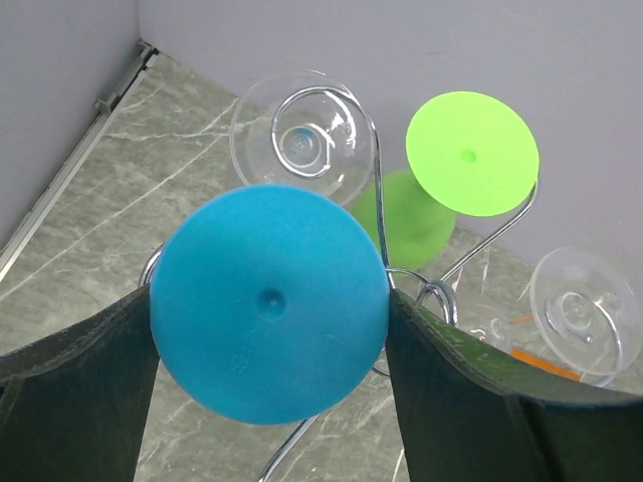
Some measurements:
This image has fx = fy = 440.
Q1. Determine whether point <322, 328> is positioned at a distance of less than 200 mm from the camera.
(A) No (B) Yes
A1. (B) Yes

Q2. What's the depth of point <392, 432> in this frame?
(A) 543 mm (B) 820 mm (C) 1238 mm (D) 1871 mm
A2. (A) 543 mm

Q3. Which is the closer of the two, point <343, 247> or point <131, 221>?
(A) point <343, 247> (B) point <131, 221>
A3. (A) point <343, 247>

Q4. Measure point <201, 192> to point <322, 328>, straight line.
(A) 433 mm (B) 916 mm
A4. (A) 433 mm

